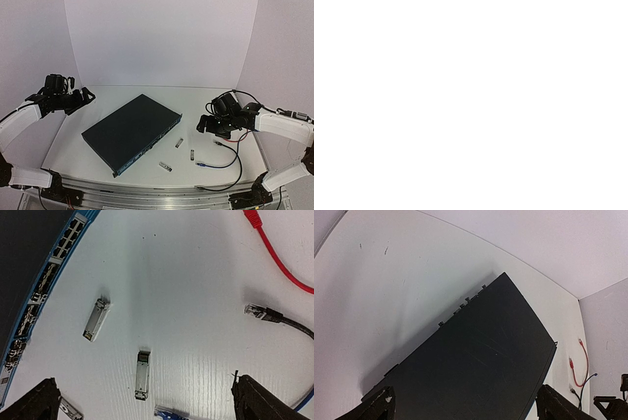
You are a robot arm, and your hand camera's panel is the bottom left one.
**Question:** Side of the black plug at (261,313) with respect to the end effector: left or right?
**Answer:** right

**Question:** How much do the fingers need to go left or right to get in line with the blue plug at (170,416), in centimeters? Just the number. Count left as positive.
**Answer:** -2.9

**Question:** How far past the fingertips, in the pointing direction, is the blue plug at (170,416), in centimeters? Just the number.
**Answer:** 5.8

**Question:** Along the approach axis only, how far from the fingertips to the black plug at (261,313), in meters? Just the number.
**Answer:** 0.093

